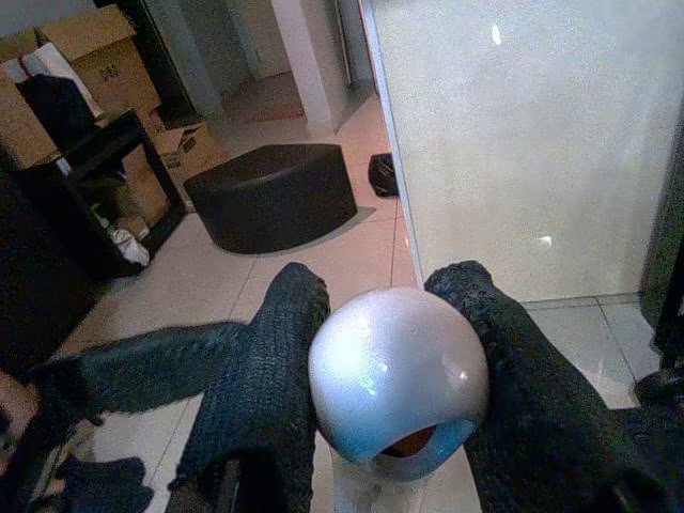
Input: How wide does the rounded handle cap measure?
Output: 0.029 metres
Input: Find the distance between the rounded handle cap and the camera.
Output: 0.062 metres
